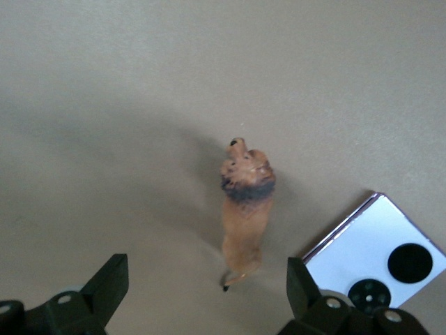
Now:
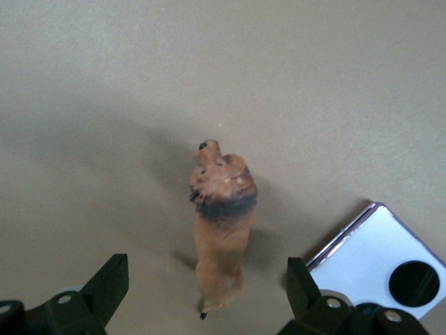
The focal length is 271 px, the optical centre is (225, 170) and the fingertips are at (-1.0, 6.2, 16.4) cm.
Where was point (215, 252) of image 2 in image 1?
[239, 230]
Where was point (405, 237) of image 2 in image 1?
[404, 223]
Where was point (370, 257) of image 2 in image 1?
[371, 239]
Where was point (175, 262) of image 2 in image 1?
[201, 241]
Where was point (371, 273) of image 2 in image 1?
[371, 253]
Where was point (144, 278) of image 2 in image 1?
[174, 255]
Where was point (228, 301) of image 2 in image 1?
[250, 273]
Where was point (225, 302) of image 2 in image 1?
[247, 273]
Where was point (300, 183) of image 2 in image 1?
[311, 175]
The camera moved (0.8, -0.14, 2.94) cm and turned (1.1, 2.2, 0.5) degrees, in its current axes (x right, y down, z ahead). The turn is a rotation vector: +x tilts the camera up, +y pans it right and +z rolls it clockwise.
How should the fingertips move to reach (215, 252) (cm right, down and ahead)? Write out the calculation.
In image 1: (239, 230)
Lens distortion: small
With the camera's turn undone = (239, 230) rotated by (-1.1, -2.2, -0.5) degrees = (229, 235)
Shift in y = 235 - 252 = -17 px
Pixels from centre = 235 - 170 = 65 px
Depth = (focal length × move down - pixels from centre × move ahead) / shift = (271 × (-0.14) - 65 × 2.94) / (-17) = (-37.94 - 191.1) / (-17) = -229.04 / (-17) = 13.5 cm
Right of the camera = (x - centre x) × depth / focal length = (215 - 225) × 13.5 / 271 = -0.5 cm
Down from the camera = (y - centre y) × depth / focal length = (252 - 170) × 13.5 / 271 = 4.1 cm
Offset = (right, down, depth) - fingertips = (-0.5, 4.1, 13.5) - (-1.0, 6.2, 16.4) = (0.5, -2.1, -2.9) cm
If I closed now, would that point be between the fingertips? no
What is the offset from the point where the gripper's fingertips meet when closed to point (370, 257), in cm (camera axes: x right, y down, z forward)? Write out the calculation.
In image 1: (371, 239)
Lens distortion: small
With the camera's turn undone = (371, 239) rotated by (-1.1, -2.2, -0.5) degrees = (359, 242)
Shift in y = 242 - 257 = -15 px
Pixels from centre = 242 - 170 = 72 px
Depth = (focal length × move down - pixels from centre × move ahead) / shift = (271 × (-0.14) - 72 × 2.94) / (-15) = (-37.94 - 211.68) / (-15) = -249.62 / (-15) = 16.6 cm
Right of the camera = (x - centre x) × depth / focal length = (370 - 225) × 16.6 / 271 = 8.9 cm
Down from the camera = (y - centre y) × depth / focal length = (257 - 170) × 16.6 / 271 = 5.3 cm
Offset = (right, down, depth) - fingertips = (8.9, 5.3, 16.6) - (-1.0, 6.2, 16.4) = (9.9, -0.9, 0.2) cm
If I closed now, would that point be between the fingertips? no
